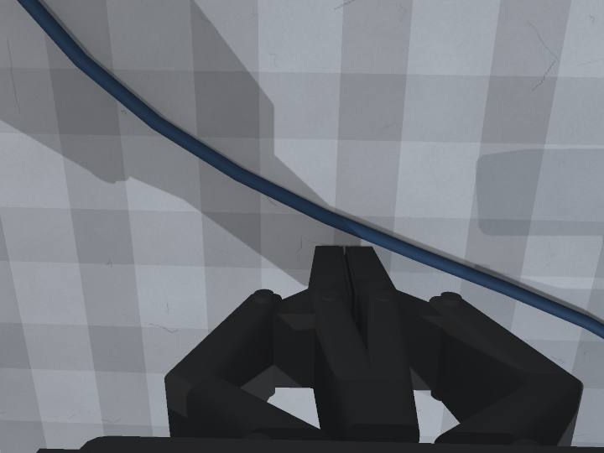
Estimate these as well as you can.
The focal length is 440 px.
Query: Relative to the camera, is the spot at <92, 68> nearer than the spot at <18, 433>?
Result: Yes
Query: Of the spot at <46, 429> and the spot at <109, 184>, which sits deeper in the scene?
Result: The spot at <46, 429> is further away.
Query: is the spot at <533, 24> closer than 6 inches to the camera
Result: Yes
